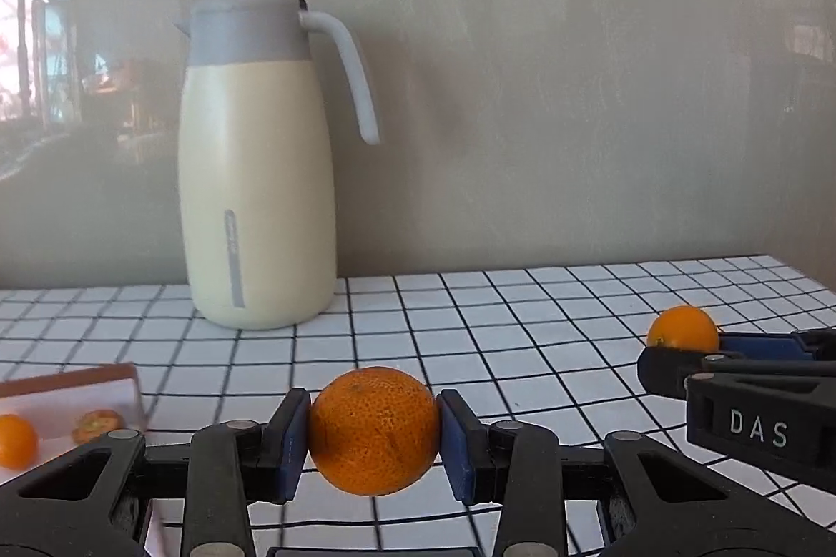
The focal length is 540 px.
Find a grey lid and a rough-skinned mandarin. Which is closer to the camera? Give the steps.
Grey lid: pixel (233, 26), depth ≈ 36.0 cm
Rough-skinned mandarin: pixel (372, 426), depth ≈ 12.9 cm
Comparison: 12.9 < 36.0
Answer: rough-skinned mandarin
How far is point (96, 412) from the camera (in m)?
0.284
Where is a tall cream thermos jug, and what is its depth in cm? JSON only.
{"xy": [257, 184], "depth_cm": 39.4}
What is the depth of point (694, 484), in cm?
7.4
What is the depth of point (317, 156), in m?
0.422
